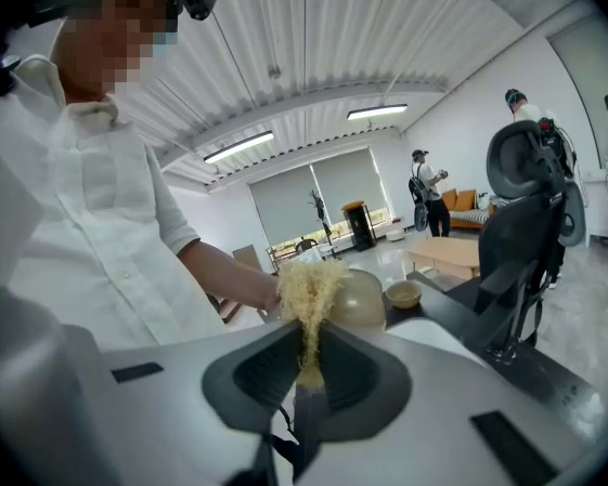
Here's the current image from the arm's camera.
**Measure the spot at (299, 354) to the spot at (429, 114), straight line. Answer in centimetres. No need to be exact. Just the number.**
469

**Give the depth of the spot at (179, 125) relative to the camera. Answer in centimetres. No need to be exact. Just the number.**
164

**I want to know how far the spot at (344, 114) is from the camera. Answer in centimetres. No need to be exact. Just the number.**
260

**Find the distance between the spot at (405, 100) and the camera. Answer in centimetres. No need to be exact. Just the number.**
220

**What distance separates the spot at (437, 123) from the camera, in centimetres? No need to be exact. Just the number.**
240

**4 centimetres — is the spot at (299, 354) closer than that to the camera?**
no

